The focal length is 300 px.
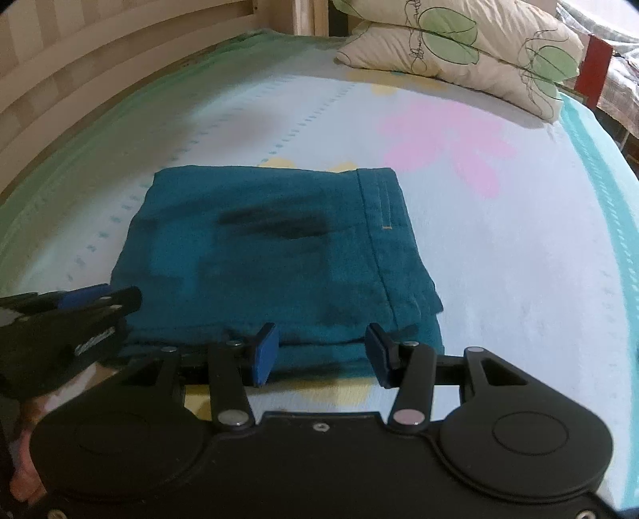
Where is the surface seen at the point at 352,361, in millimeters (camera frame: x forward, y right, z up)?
(220, 23, -71)

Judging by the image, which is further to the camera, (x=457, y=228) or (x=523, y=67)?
(x=523, y=67)

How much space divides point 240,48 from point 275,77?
0.369 metres

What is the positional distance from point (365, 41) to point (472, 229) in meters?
0.544

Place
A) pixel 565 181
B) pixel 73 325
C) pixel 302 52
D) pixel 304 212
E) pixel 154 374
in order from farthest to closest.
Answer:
pixel 302 52
pixel 565 181
pixel 304 212
pixel 73 325
pixel 154 374

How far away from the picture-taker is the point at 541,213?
31.9 centimetres

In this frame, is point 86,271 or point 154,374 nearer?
point 154,374

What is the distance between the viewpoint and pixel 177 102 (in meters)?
0.556

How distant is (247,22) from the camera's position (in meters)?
0.782

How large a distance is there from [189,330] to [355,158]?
0.299 m

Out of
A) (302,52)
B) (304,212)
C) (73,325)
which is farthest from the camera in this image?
(302,52)

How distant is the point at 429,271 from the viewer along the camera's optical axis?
0.279 metres

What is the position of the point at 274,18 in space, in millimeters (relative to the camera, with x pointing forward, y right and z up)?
(866, -192, 1001)

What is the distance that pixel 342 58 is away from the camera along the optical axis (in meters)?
0.596

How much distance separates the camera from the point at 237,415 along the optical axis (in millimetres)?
58

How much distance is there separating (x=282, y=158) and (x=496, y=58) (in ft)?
1.725

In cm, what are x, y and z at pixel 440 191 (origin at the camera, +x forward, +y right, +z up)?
(34.3, 14.8, 9.7)

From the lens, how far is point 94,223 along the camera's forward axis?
0.347m

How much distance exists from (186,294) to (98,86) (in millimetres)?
674

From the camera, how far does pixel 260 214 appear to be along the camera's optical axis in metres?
0.278

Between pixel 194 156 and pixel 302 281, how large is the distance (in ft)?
1.005

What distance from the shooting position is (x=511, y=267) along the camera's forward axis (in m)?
0.276
